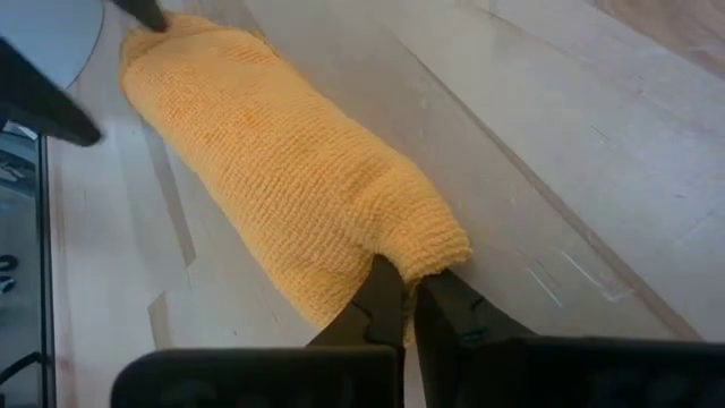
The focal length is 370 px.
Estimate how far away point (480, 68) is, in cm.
10.9
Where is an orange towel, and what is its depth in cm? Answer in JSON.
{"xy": [329, 202], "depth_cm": 9.9}
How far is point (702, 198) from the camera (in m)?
0.08
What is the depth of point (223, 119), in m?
0.12
